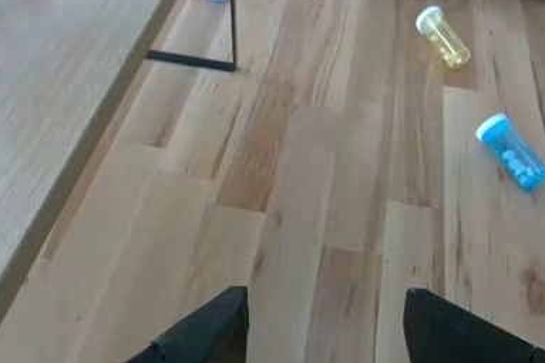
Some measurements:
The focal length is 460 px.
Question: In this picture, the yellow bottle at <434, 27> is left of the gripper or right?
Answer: right

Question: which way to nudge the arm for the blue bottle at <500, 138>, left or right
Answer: right

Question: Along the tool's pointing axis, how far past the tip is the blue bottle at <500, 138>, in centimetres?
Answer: 28.2 centimetres

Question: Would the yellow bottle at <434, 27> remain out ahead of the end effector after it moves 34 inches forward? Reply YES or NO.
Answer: NO

